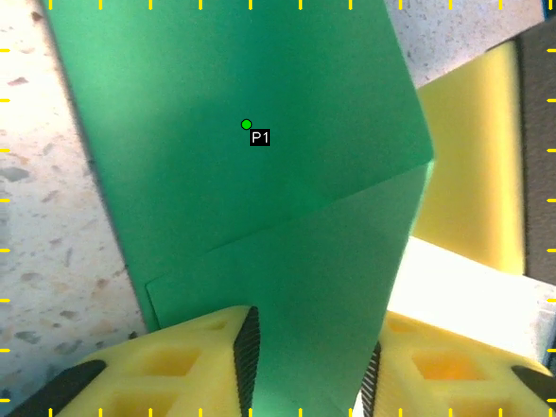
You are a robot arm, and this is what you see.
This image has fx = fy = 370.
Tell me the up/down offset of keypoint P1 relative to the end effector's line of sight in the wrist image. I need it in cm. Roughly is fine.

5 up

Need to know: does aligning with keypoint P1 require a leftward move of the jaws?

yes

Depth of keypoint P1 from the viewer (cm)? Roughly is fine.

8

